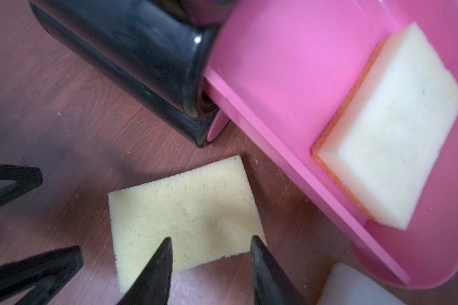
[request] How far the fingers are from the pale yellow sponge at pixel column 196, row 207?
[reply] 4.6 cm away.
